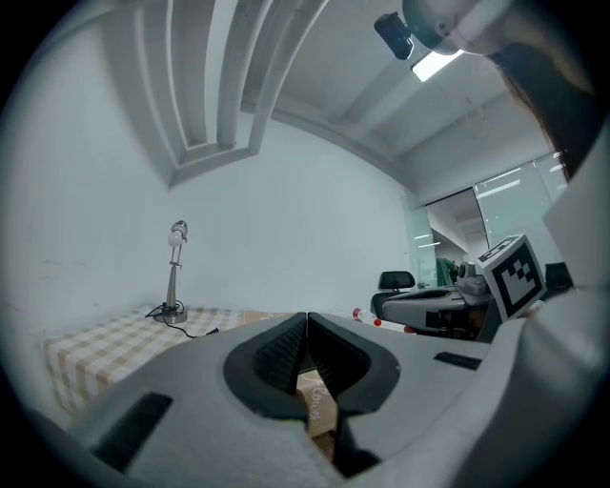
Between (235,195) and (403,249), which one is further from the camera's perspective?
(403,249)

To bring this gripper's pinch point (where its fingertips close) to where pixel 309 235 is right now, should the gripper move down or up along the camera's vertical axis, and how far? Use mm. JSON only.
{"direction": "up", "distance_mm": 105}

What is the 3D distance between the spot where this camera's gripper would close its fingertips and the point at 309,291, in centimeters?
90.8

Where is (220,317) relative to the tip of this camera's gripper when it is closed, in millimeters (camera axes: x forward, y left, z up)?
(498, 430, -322)

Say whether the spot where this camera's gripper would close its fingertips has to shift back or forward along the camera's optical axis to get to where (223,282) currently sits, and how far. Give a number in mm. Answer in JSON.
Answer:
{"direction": "forward", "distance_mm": 643}

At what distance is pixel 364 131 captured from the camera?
2110mm

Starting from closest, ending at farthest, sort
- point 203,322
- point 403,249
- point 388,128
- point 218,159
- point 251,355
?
point 251,355
point 203,322
point 218,159
point 403,249
point 388,128

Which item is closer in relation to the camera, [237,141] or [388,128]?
[237,141]

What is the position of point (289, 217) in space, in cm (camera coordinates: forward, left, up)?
(102.1, 11.5, 18.1)

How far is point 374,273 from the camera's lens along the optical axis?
4.240ft

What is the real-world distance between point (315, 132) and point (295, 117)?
328 mm

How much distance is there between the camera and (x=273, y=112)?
1361 millimetres

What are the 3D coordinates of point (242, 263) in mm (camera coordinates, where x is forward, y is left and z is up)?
(823, 379, -126)

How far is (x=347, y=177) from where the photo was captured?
55.65 inches

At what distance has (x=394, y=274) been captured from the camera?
132.2 cm

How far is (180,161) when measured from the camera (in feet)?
2.431

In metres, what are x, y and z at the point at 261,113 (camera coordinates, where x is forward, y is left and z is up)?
(0.680, 0.266, 0.789)

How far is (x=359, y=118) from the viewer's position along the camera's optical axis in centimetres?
187.1

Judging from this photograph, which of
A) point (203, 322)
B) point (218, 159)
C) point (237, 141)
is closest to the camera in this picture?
point (203, 322)

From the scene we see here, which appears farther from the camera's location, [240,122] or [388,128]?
[388,128]

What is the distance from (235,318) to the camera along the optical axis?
0.636 meters

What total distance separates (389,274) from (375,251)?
0.937 ft

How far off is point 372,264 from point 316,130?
180.7 centimetres

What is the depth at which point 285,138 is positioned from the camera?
46.09 inches

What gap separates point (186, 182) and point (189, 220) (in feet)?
0.916

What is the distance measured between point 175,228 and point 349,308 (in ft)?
3.986

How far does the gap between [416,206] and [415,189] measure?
65.6cm
